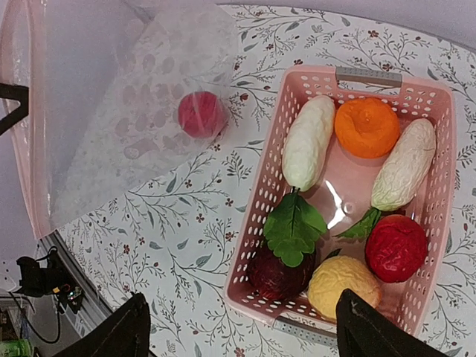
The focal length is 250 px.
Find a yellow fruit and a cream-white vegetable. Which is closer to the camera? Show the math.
Yellow fruit: at (339, 273), depth: about 22.5 cm
Cream-white vegetable: at (308, 137), depth: about 28.5 cm
Depths: 22.5 < 28.5
Closer: yellow fruit
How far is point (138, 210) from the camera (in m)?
0.446
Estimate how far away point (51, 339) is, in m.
0.495
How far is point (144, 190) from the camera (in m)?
0.452
